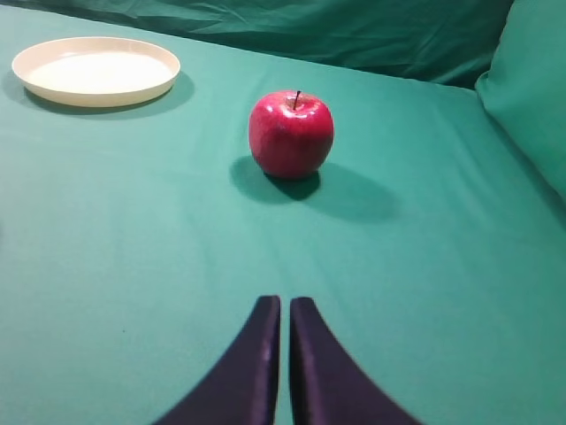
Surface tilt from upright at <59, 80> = 88°
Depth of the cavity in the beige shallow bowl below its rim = 0.019 m
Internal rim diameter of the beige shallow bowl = 0.180 m
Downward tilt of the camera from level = 38°
